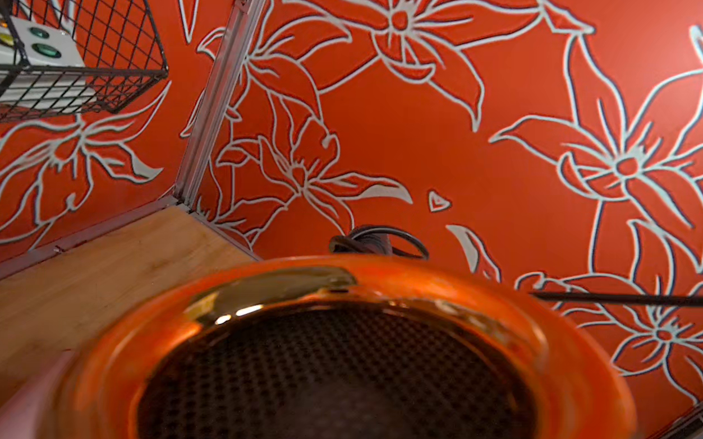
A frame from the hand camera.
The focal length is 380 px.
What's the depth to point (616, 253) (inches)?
Roughly 24.9 in from the viewpoint.
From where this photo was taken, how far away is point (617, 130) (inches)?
Close to 22.9 in.
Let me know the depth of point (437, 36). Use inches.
It's roughly 23.7 in from the lens.
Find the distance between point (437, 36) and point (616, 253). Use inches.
Estimated: 17.3 in.
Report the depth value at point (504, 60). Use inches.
Looks like 23.3 in.
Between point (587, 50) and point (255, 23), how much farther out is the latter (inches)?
I'd say 3.5 in.
